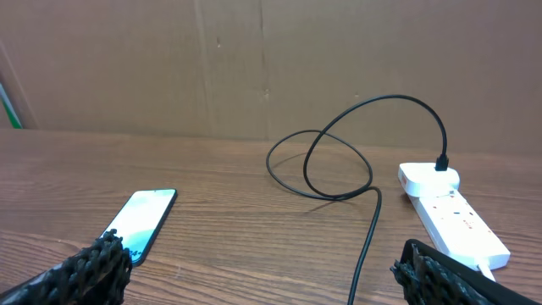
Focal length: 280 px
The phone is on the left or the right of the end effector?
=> left
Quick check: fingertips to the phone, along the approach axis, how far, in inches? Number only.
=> 10
